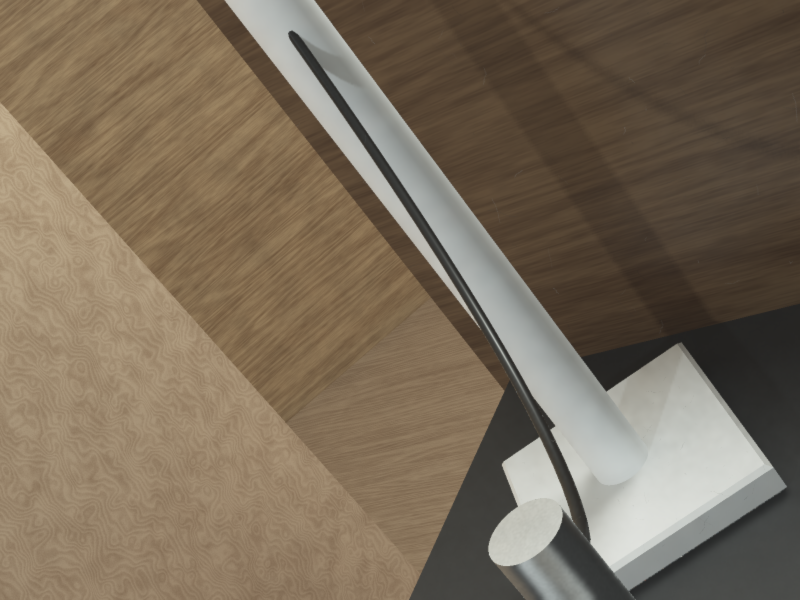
Input: Guess how far point (612, 310) is from the lens.
Output: Approximately 0.662 m
Input: Please compare point (613, 413) and point (529, 539) and say which is nearer to the camera.
Output: Point (529, 539)
Input: Work out how far point (576, 424) is from the camera's viewpoint.
Output: Approximately 0.556 m
Input: Need depth of point (516, 412) from the camera.
Output: Approximately 0.690 m
